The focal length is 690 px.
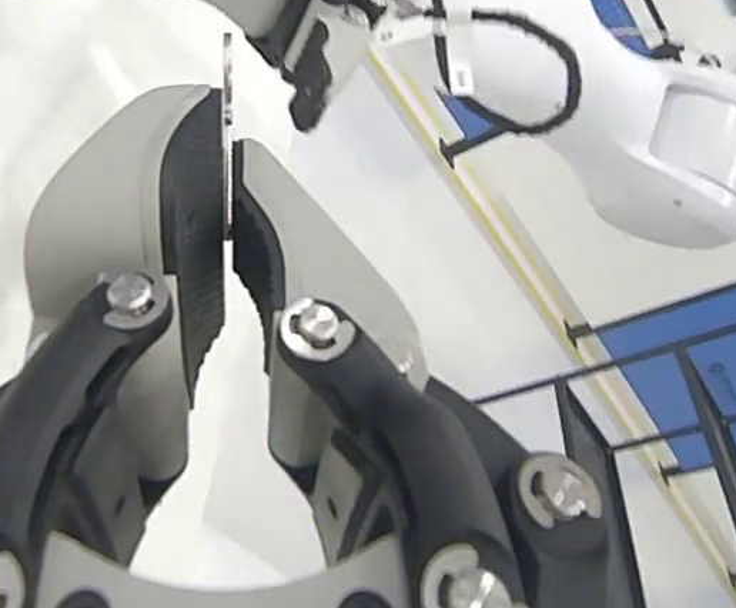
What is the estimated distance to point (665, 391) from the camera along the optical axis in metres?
5.339

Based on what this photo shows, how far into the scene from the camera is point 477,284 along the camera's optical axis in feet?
11.779

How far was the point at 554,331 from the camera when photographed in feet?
15.404

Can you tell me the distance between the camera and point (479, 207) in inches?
166.99

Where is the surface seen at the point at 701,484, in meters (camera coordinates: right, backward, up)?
(2.816, -6.778, -1.497)

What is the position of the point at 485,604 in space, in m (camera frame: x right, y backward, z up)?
(0.010, -0.068, -0.026)

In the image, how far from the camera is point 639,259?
4.563 meters

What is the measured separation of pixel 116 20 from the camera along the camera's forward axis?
42.7cm

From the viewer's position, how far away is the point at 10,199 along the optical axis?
30.6 cm

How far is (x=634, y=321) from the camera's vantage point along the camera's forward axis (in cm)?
483.2
